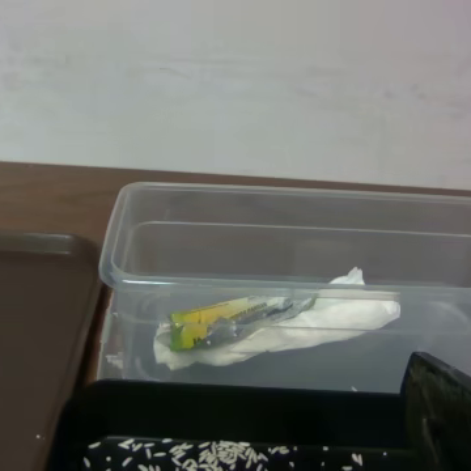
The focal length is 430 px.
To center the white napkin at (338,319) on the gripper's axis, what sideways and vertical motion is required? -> 8.9 cm right and 8.0 cm down
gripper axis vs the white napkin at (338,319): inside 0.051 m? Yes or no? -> no
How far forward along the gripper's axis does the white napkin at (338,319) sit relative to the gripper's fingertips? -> about 13.7 cm
